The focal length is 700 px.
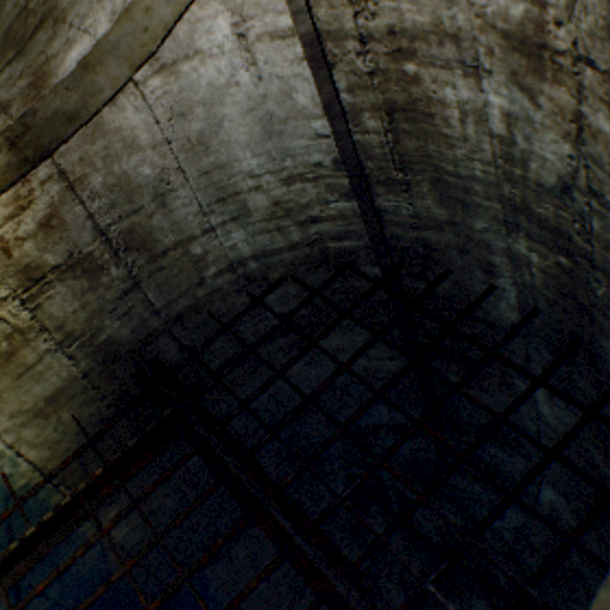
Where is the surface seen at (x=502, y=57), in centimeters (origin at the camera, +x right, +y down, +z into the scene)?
(41, -53, 153)

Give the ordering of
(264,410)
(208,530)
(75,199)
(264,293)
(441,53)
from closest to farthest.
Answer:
1. (441,53)
2. (75,199)
3. (264,293)
4. (264,410)
5. (208,530)

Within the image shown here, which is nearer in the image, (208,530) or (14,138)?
(14,138)

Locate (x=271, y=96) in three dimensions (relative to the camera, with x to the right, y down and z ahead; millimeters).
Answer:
(-105, -603, 1970)

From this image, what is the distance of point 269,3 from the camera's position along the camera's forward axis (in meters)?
1.74

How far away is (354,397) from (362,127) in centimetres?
146

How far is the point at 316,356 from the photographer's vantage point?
9.51ft

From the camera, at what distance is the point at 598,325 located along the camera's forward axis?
74.1 inches

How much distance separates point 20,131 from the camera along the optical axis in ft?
6.17

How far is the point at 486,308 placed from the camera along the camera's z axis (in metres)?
2.38

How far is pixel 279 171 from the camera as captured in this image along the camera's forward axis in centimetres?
218

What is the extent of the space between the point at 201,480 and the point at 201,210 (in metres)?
1.34

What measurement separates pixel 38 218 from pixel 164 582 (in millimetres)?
2038

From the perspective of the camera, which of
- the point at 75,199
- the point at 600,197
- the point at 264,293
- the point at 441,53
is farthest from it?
the point at 264,293

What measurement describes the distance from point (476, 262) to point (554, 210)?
1.58 feet

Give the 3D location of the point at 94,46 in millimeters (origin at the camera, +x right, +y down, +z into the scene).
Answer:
(-598, -734, 1857)

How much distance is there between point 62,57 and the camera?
76.7 inches

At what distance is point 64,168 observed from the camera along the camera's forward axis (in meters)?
1.95

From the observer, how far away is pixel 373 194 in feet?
7.22

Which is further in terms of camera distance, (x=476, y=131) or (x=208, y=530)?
(x=208, y=530)

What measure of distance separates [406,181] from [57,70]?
1083 mm

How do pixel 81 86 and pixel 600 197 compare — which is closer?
pixel 600 197

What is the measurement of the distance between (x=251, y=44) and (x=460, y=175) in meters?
0.67
